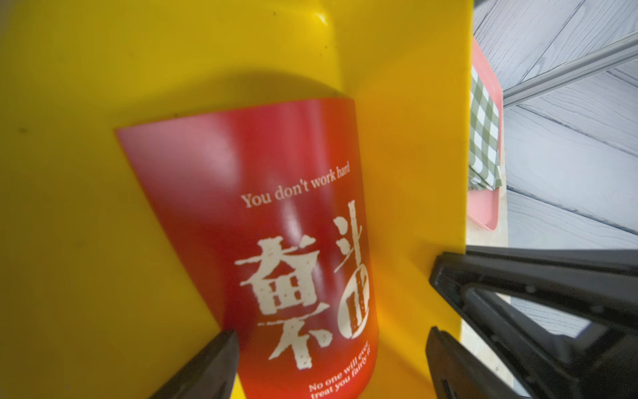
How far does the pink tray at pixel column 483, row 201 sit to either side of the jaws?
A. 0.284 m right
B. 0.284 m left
A
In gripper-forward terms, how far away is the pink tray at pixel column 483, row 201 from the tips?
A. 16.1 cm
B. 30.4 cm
B
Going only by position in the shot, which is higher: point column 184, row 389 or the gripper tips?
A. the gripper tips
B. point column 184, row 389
A
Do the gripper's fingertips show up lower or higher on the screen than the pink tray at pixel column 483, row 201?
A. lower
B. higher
A
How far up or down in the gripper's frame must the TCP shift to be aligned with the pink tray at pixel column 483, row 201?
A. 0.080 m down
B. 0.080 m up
A
